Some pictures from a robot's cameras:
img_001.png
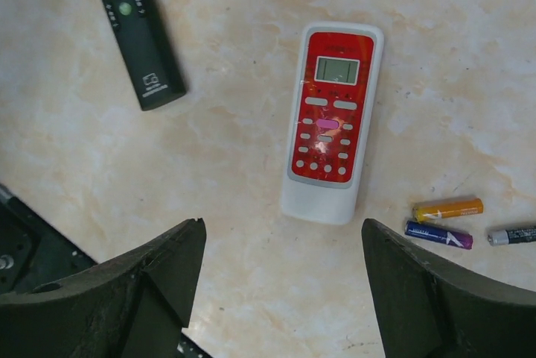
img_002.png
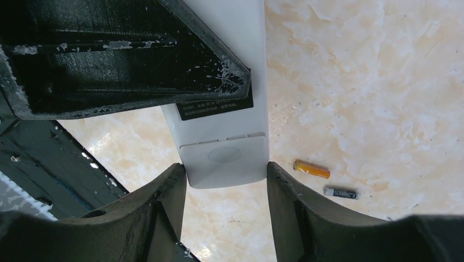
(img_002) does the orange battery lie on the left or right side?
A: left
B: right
B
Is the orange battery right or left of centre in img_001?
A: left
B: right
B
